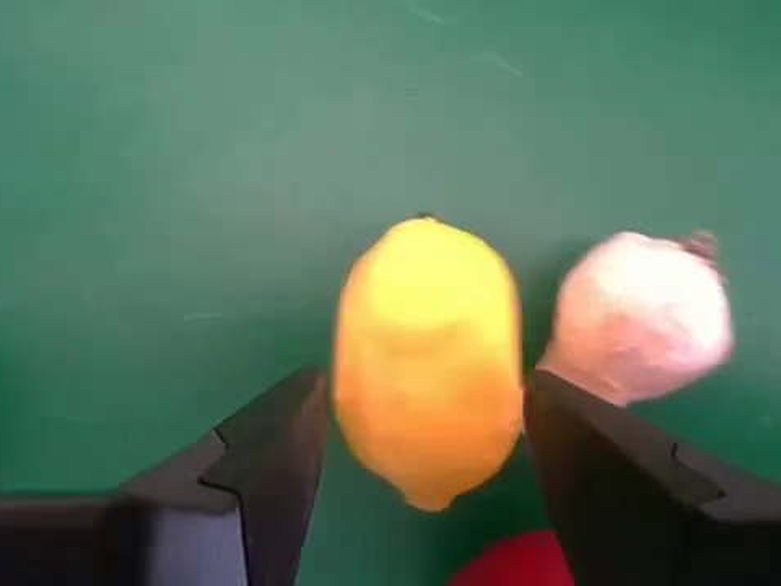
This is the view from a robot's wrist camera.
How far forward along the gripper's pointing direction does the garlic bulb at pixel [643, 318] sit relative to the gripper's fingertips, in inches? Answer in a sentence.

The garlic bulb at pixel [643, 318] lies ahead of the gripper tips, along the gripper axis, by 0.6 in.

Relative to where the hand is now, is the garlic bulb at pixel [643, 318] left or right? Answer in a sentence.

The garlic bulb at pixel [643, 318] lies to the gripper's right.

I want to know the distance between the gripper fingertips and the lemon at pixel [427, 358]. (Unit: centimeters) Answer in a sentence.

The distance separating the lemon at pixel [427, 358] from the fingertips is 0.6 cm.

